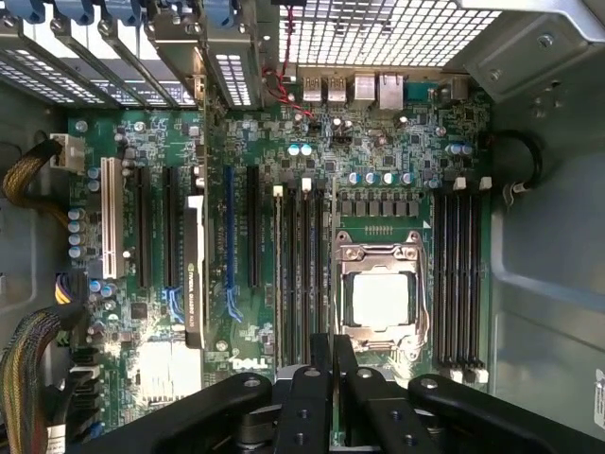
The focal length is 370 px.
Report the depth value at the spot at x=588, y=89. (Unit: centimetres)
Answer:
about 19.4 cm
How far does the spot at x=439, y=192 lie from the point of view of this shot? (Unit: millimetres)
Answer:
about 288 mm
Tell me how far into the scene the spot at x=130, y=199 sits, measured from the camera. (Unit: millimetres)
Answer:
about 274 mm
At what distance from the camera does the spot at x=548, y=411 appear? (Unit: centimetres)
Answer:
about 23.3 cm
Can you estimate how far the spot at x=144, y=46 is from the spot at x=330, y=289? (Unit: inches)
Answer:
about 7.7 in
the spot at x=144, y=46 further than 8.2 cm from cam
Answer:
yes
